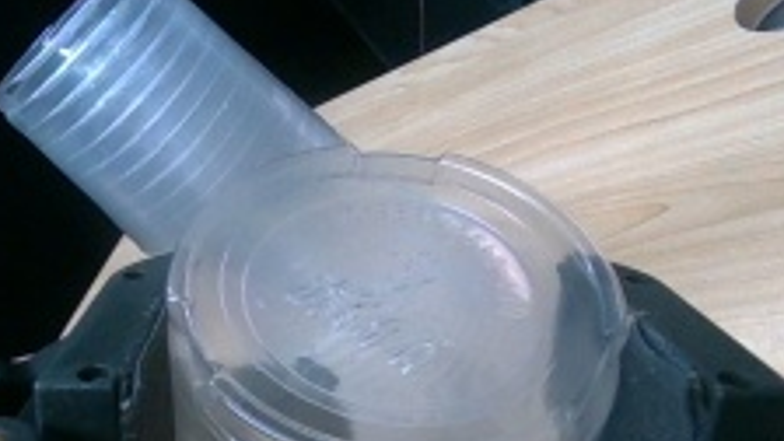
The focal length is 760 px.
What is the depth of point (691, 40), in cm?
31.8
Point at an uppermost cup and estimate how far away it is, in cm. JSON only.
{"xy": [138, 96], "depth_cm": 16.4}
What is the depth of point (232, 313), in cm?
8.5
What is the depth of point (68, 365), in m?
0.074
